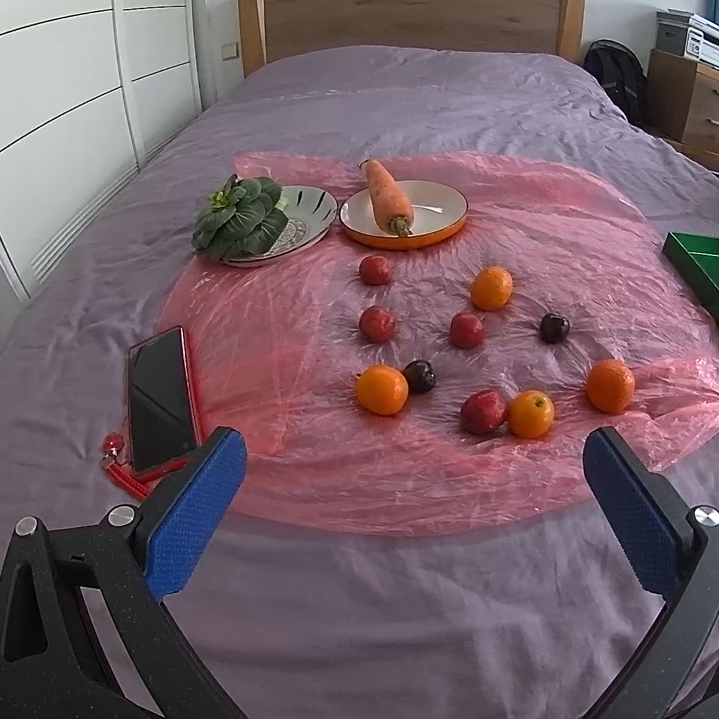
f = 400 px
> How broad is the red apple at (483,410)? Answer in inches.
1.5 in wide.
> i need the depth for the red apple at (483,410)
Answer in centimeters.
Looks like 28.7 cm.
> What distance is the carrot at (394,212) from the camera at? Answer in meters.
Looks like 0.465 m.
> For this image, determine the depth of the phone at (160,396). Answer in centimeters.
Depth: 30.3 cm.
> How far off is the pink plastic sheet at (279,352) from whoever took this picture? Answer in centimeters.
About 33.9 cm.
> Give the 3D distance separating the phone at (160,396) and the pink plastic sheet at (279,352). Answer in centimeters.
12.3 cm
